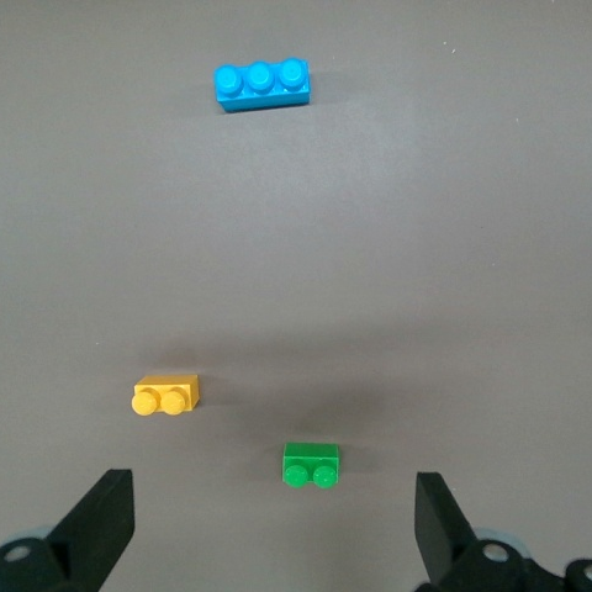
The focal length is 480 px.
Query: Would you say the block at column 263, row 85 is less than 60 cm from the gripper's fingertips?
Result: yes
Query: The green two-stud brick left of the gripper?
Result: no
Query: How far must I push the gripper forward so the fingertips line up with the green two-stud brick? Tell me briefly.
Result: Approx. 35.8 cm.
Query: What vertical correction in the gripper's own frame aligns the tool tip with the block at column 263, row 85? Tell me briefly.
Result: Move 24.7 cm up.
